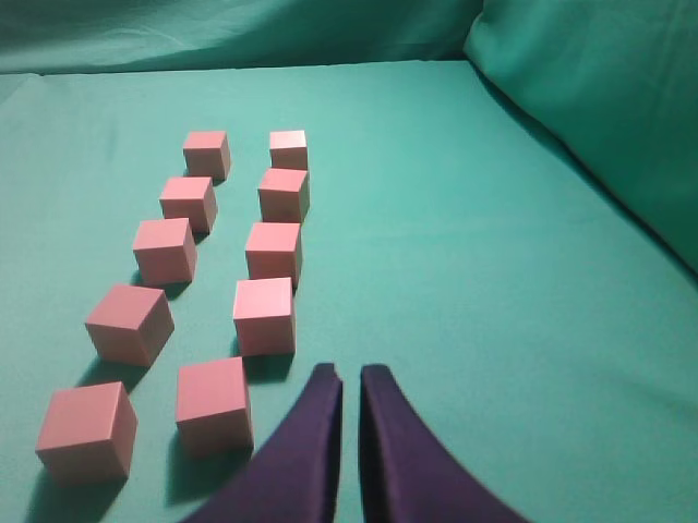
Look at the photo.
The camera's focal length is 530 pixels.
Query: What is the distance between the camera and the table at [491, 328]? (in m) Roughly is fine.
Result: About 0.31 meters from the camera.
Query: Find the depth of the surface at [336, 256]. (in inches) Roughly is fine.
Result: Depth: 14 inches.
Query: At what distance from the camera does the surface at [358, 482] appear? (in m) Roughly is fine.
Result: I'd estimate 0.23 meters.
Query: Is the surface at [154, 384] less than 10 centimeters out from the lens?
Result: No
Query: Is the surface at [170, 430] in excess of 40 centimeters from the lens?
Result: No
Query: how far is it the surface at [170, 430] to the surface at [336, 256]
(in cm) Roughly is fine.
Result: Somewhere around 15 centimeters.
